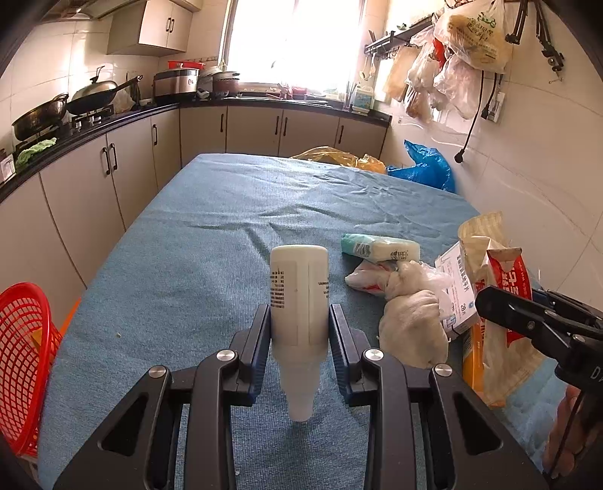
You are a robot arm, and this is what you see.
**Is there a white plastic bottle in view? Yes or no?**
yes

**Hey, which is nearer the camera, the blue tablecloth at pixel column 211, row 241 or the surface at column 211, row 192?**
blue tablecloth at pixel column 211, row 241

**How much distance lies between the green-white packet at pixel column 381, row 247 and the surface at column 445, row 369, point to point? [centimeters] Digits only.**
13.1

